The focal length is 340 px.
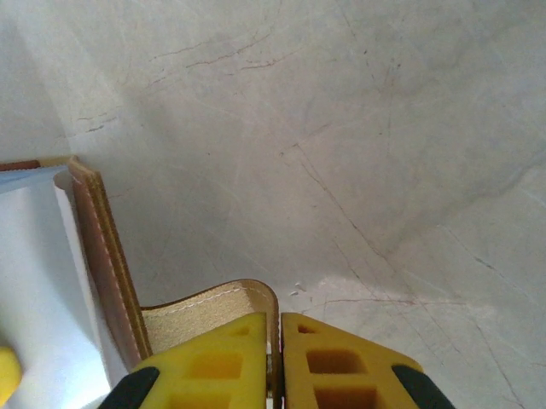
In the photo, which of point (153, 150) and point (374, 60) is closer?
point (374, 60)

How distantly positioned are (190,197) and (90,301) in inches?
2.66

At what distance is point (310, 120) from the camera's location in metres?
0.094

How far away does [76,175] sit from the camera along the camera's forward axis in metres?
0.130

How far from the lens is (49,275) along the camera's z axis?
134mm

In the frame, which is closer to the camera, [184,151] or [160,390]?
[160,390]

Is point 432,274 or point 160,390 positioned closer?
point 160,390

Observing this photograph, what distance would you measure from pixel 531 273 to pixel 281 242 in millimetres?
68

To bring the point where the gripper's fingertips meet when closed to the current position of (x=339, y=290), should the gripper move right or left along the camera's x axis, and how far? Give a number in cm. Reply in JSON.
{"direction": "right", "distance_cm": 2.1}

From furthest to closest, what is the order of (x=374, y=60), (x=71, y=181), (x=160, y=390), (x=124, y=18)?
(x=71, y=181) → (x=124, y=18) → (x=374, y=60) → (x=160, y=390)

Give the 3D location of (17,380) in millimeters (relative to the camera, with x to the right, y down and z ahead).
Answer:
(-93, 65, 123)

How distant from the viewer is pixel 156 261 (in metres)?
0.138

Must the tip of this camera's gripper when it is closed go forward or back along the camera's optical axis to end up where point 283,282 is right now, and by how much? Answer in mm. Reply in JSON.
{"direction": "forward", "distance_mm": 23}

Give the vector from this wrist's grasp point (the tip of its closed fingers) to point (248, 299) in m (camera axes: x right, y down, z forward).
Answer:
(-0.009, -0.001, 0.030)

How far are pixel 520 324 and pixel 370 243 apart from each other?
0.044 metres

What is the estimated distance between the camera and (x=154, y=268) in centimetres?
14.0

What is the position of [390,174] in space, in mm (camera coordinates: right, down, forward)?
(33, -8, 90)

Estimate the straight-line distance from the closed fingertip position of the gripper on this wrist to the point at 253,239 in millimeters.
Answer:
33

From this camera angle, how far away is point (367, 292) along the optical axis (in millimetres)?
104

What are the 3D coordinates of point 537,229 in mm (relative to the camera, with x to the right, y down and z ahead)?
(65, 6, 80)

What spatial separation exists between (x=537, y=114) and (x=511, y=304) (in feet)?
0.162

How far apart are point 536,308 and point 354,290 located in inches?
1.84

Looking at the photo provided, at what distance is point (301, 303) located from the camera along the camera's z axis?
116 millimetres

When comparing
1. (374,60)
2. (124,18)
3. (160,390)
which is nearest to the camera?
(160,390)

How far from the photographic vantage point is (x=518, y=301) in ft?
0.287

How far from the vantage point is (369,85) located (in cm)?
8.5

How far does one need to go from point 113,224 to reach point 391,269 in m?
0.107
